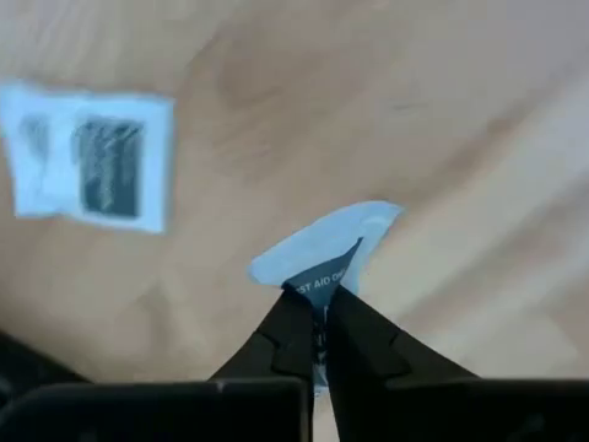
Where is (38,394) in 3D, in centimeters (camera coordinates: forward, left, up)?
(3.4, 2.3, -1.6)

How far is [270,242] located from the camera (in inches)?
6.46

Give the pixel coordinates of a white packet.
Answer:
(327,246)

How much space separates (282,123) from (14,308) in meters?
0.140

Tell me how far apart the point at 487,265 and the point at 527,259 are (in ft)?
0.060

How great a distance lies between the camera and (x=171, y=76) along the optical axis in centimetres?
13.2

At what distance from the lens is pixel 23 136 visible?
13.4 cm

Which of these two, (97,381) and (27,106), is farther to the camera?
(97,381)

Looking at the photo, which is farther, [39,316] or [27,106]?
[39,316]

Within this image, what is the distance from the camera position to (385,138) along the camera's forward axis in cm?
15.0

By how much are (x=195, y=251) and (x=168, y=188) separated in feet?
0.095

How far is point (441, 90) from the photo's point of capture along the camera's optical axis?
14.4 centimetres

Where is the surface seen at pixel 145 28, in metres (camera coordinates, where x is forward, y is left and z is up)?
(0.124, 0.048, 0.061)

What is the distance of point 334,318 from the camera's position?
8.4cm

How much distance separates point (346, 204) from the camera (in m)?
0.161

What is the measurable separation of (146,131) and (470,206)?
131 millimetres

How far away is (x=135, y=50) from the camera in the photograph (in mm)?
127
